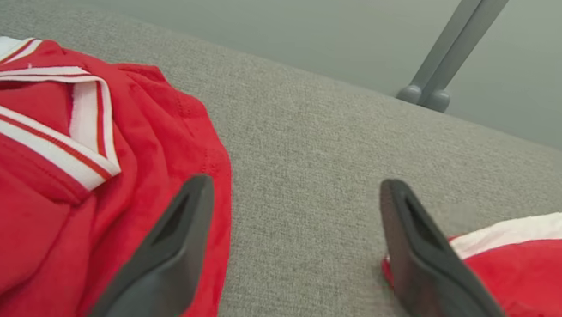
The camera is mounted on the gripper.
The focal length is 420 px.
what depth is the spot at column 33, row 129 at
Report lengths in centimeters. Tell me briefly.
Measured from the camera, the spot at column 33, row 129 is 16.1 cm away.
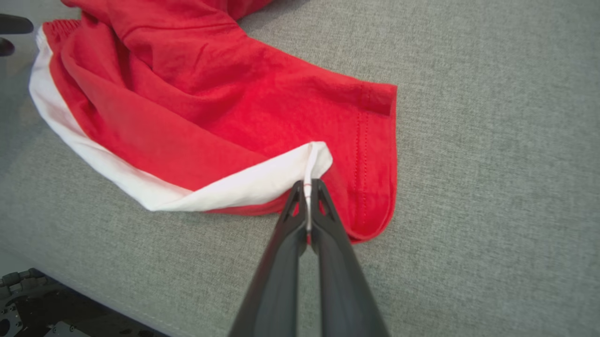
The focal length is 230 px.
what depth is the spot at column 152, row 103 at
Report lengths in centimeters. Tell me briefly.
Measured from the camera, the spot at column 152, row 103 is 13.3 cm away.
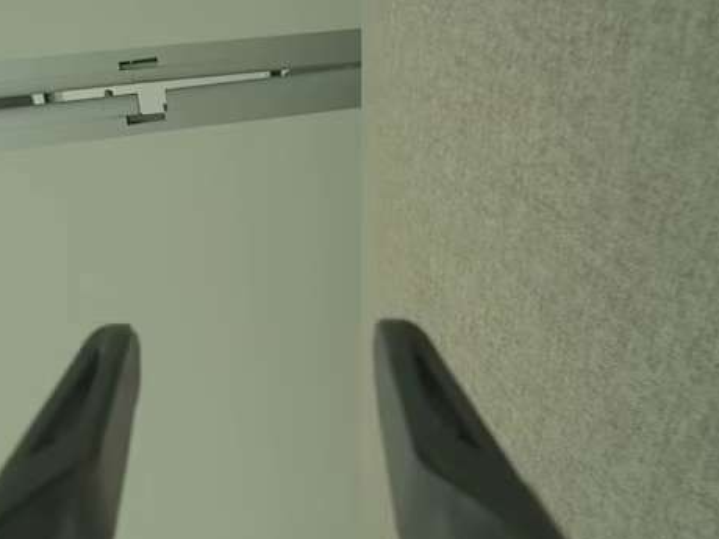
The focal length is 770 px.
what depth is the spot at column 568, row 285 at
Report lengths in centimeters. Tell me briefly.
Measured from the camera, the spot at column 568, row 285 is 18.2 cm away.
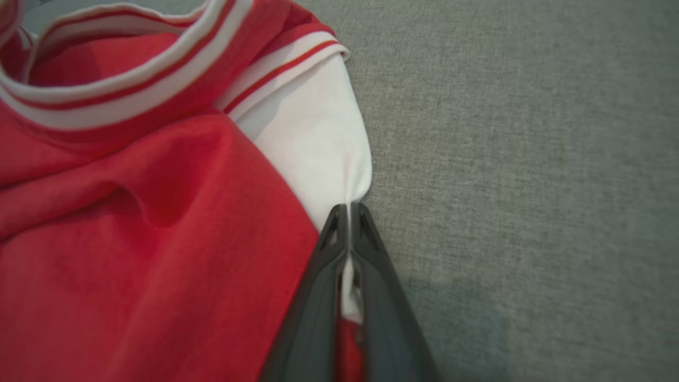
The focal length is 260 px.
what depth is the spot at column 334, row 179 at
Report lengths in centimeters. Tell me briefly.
Measured from the camera, the spot at column 334, row 179 is 9.1 cm away.
